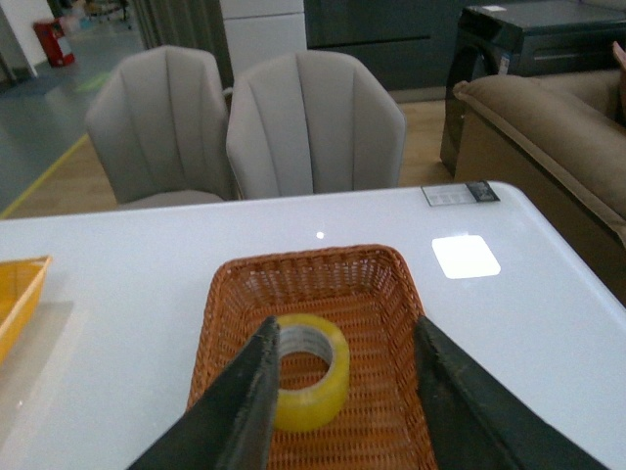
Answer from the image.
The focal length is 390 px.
Q: Under 0.99 m from the camera, the spot at column 16, row 266? Reply YES or NO.
A: YES
Q: Under 0.2 m from the camera, the spot at column 330, row 332? Reply YES or NO.
A: NO
Q: Under 0.8 m from the camera, the spot at column 160, row 100? Reply YES or NO.
A: NO
Q: Under 2 m from the camera, the spot at column 288, row 165? Reply YES or NO.
A: YES
Q: Under 0.6 m from the camera, the spot at column 174, row 195? Reply YES or NO.
A: NO
Q: Under 0.037 m from the camera, the spot at column 245, row 399? Reply YES or NO.
A: NO
Q: What distance separates the spot at column 518, row 285 from the camera?
A: ~0.558 m
Q: How much distance lies between the spot at column 160, row 100 and the spot at column 245, row 399, point to point?
A: ~1.354 m
